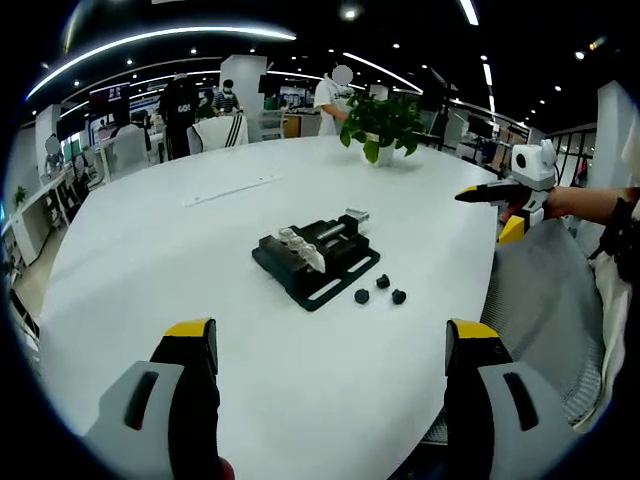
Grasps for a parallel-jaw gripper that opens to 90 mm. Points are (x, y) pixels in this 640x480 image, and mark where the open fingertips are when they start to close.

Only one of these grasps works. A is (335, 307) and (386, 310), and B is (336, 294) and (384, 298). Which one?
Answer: B

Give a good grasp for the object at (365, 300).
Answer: [[346, 293], [376, 302]]

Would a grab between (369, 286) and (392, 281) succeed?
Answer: Yes

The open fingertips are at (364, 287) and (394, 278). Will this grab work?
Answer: Yes

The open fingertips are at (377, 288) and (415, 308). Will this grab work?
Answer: No

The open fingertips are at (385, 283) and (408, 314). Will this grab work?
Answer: No

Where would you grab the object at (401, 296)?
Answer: [[380, 299], [414, 296]]

